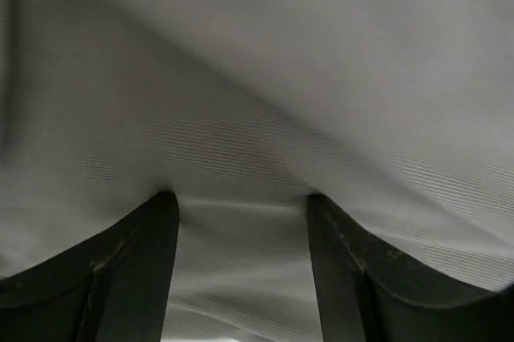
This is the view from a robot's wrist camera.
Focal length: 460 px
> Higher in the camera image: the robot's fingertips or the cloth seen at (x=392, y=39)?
the cloth seen at (x=392, y=39)
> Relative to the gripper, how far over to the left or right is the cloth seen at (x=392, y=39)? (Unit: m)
0.046 to the right
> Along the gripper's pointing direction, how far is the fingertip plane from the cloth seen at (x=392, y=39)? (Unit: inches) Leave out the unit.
1.2
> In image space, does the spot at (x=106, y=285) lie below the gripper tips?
yes
